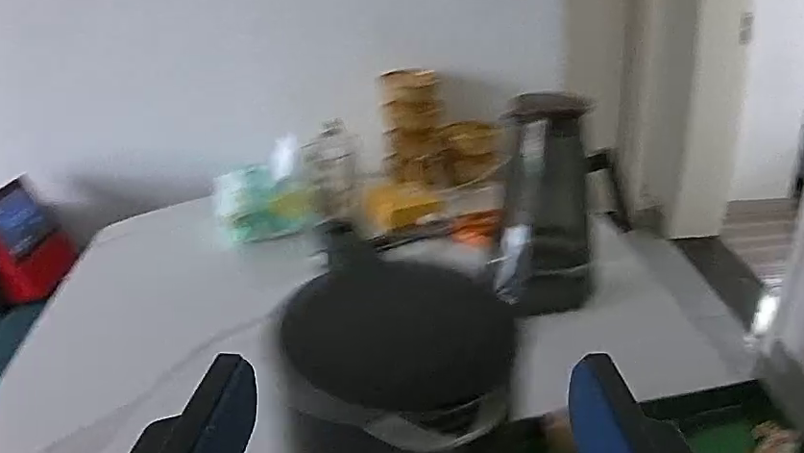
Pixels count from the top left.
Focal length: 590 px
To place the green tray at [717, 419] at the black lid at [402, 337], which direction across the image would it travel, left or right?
left
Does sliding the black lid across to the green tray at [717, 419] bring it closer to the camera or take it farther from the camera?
farther
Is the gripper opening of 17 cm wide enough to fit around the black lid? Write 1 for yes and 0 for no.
1
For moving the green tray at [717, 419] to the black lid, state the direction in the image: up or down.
up
